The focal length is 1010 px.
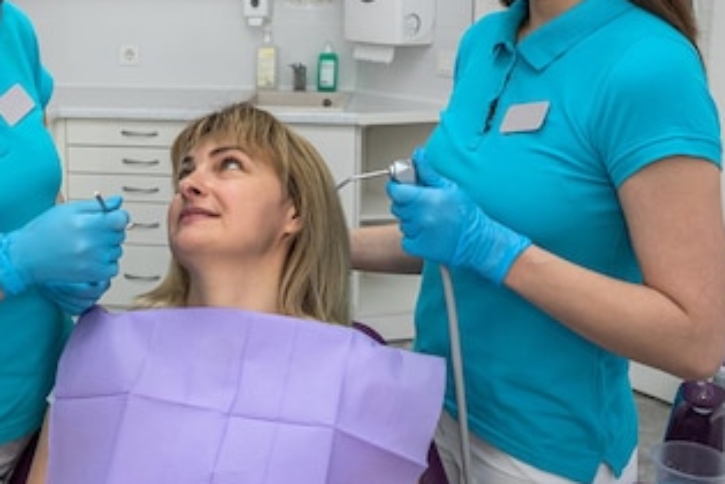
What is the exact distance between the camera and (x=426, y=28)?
380cm

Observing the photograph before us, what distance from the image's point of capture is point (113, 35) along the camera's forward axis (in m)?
4.20

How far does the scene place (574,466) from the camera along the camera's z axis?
1303 mm

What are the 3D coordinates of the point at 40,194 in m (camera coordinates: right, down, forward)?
(-0.42, -0.06, 1.27)

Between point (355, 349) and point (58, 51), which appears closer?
point (355, 349)

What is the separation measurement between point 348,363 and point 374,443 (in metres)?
0.11

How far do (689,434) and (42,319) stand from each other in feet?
2.73

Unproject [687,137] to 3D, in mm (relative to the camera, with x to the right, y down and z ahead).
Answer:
(339, -113, 1118)

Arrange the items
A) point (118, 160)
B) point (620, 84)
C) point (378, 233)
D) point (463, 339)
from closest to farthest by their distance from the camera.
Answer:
point (620, 84) < point (463, 339) < point (378, 233) < point (118, 160)

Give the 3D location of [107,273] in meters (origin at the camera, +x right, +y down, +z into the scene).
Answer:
(-0.31, 0.04, 1.20)

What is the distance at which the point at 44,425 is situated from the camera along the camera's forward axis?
130 cm

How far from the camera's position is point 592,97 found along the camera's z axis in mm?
1175

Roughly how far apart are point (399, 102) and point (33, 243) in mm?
2930

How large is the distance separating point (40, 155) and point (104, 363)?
28cm

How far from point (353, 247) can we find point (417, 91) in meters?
2.53

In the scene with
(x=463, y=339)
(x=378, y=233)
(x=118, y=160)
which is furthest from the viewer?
(x=118, y=160)

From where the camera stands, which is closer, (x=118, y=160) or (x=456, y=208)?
(x=456, y=208)

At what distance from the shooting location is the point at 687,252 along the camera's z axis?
1142mm

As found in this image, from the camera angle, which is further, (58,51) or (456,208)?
(58,51)

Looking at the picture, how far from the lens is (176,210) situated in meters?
1.45

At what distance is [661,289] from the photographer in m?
1.16

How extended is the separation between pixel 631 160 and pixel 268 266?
22.1 inches

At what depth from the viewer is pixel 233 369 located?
1303 millimetres
